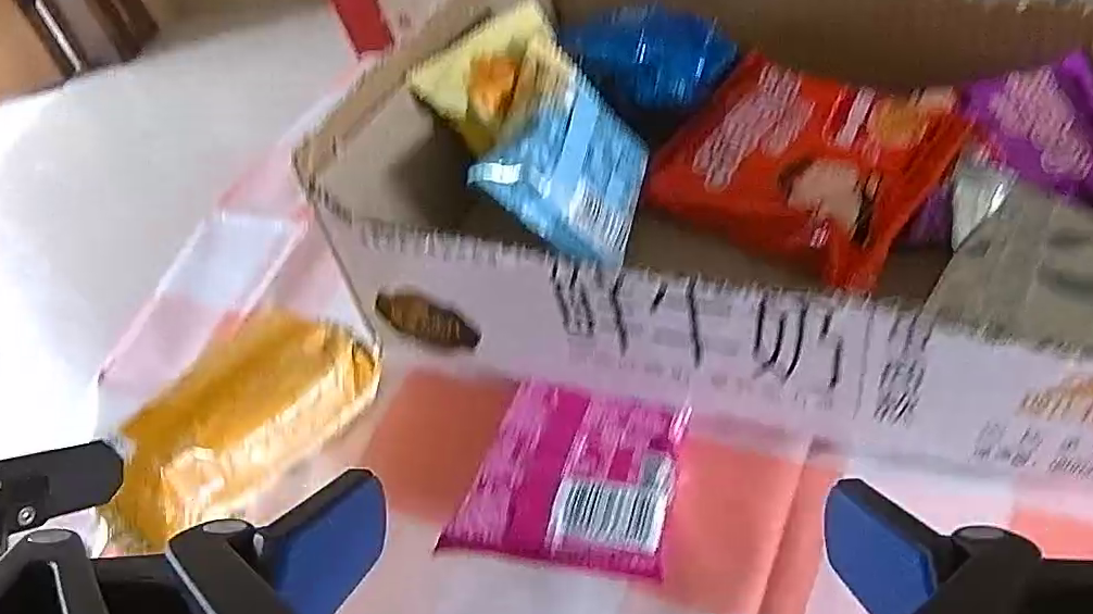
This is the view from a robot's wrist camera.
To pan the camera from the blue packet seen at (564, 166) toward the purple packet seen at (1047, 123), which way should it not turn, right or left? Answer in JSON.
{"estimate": "left"}

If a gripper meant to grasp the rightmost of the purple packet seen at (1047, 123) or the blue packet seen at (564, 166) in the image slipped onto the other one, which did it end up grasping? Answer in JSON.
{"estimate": "the blue packet"}

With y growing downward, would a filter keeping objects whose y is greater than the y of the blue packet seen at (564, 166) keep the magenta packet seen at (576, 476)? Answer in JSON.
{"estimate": "yes"}

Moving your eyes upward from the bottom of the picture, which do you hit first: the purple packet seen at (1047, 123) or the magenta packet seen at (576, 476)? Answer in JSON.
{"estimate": "the magenta packet"}

